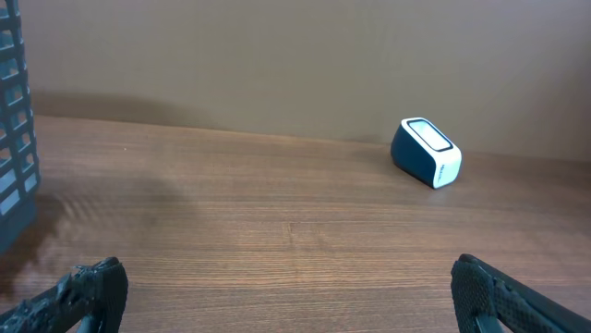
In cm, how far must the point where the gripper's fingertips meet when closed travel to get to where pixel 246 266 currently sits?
24.0

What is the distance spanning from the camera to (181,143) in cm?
53.6

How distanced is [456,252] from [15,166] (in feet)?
1.636

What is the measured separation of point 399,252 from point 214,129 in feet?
1.371

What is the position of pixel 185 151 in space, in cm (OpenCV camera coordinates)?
(-19.3, -2.7, 51.5)

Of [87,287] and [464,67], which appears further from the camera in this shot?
[464,67]

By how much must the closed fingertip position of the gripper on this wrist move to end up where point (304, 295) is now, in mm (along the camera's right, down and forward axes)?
(8, 94, 202)

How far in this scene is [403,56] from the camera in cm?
58.5

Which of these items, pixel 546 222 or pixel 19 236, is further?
pixel 546 222

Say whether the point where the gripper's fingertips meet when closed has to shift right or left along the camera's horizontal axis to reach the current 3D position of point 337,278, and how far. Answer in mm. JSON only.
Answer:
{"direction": "right", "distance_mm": 44}

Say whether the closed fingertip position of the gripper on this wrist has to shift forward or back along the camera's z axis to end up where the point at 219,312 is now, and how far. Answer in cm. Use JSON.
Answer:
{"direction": "forward", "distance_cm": 17.2}

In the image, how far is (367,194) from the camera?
0.487m

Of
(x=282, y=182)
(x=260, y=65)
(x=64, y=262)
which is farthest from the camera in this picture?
(x=260, y=65)

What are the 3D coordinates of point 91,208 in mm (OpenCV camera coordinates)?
(-248, 50, 358)

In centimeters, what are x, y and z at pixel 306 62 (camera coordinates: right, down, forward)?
(1.7, -19.8, 56.8)

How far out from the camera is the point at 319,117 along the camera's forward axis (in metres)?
0.632

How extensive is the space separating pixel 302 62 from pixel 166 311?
18.23 inches

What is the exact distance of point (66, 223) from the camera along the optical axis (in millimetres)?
332

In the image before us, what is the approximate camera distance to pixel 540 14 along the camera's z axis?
1.886 ft

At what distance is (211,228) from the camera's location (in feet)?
1.187

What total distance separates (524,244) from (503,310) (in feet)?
1.552

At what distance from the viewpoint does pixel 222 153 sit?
529 millimetres

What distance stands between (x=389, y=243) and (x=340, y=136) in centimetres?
31.9

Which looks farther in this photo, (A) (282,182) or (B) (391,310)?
(A) (282,182)

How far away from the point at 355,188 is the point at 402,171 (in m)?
0.135

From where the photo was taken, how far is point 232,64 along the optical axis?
552 mm

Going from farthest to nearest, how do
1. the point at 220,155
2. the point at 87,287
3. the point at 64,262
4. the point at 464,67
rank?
1. the point at 464,67
2. the point at 220,155
3. the point at 64,262
4. the point at 87,287
